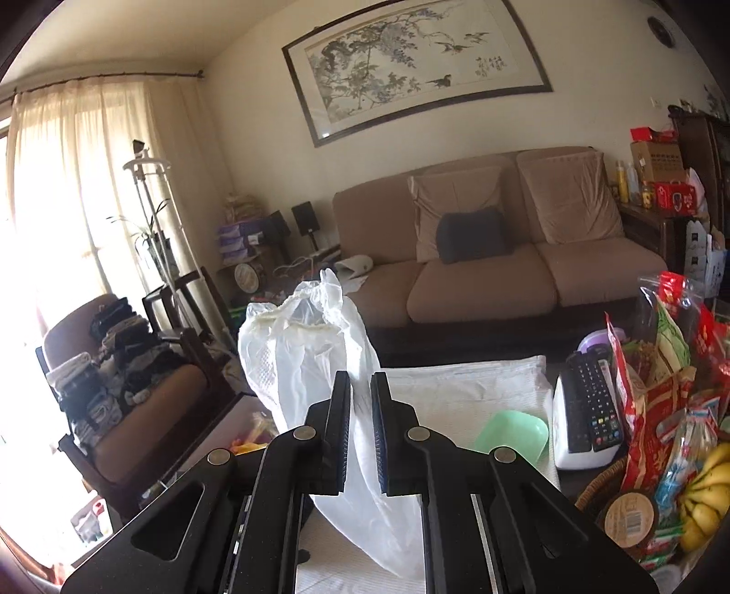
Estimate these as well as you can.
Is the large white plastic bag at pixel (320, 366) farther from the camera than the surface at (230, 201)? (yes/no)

no

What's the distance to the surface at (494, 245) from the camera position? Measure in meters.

~1.224 m

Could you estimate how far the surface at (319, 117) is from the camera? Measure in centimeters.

~167.3 cm

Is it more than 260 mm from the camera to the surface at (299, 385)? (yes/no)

no

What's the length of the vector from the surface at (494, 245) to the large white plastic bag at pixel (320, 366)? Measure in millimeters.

~1323 mm

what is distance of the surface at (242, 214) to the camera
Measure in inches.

~78.3 in

